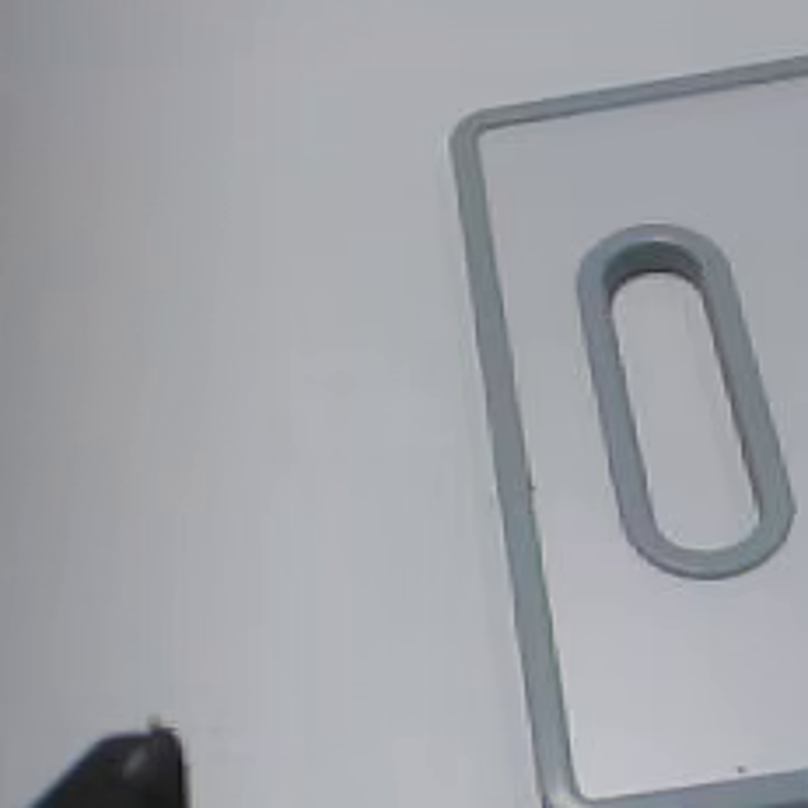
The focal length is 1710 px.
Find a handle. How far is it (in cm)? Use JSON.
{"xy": [641, 250], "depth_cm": 44.8}
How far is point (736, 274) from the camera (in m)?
0.439
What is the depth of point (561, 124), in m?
0.480
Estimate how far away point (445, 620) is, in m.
0.388
